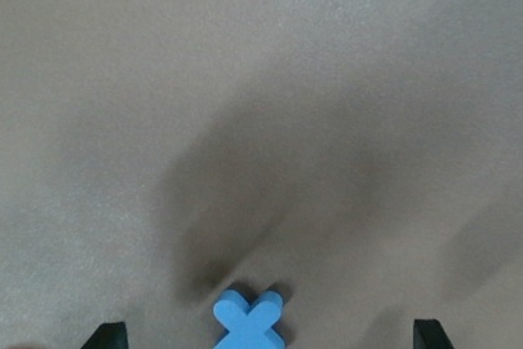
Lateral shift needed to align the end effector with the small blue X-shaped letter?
Left: 0.007 metres
